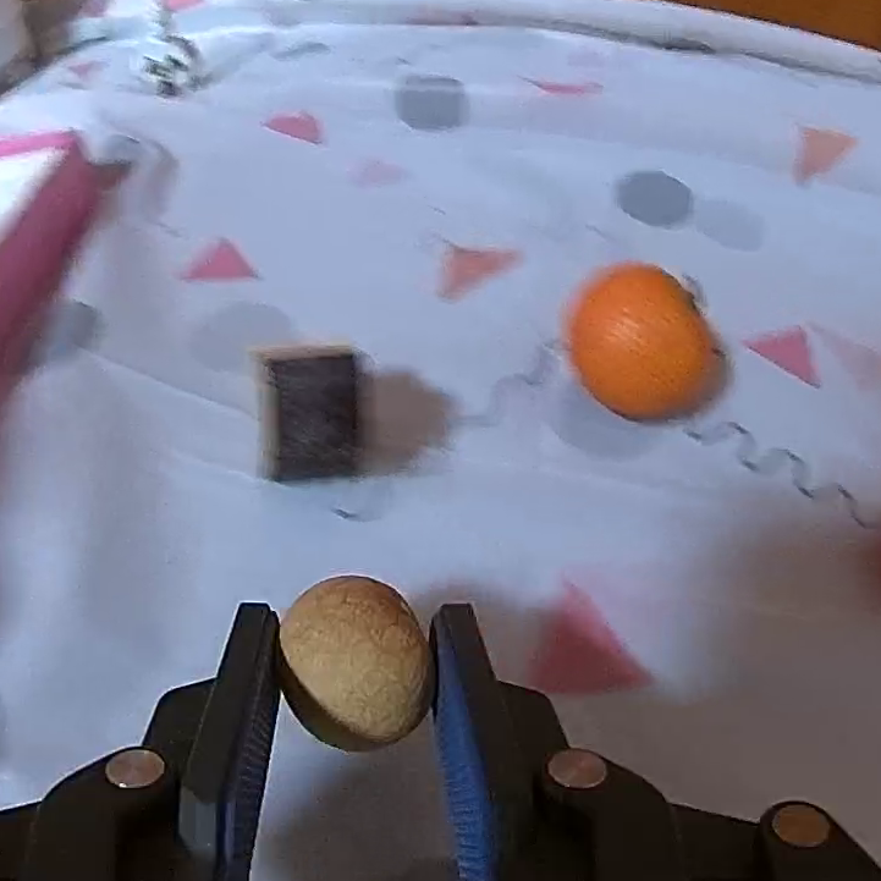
Does the tan ball at (352, 638) measure wider than 0.4in across? Yes.
